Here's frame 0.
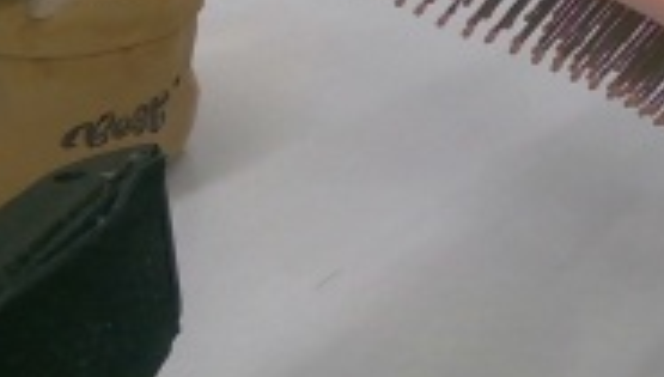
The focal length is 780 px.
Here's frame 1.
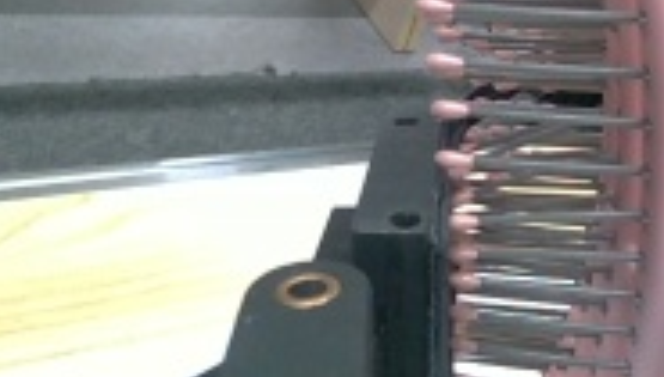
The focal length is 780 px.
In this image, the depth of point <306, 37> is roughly 163.4 cm.
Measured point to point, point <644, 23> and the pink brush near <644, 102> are 0.8 cm apart.
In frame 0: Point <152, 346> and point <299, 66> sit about 26.3 cm from each other.
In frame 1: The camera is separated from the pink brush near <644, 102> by 7.6 cm.
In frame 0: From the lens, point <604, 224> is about 29.7 cm away.
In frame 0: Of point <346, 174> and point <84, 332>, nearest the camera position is point <84, 332>.
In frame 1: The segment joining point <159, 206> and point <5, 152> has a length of 94.5 cm.
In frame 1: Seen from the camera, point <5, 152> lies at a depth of 122.5 cm.
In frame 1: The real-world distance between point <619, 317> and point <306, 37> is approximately 158.6 cm.
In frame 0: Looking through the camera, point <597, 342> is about 25.3 cm away.
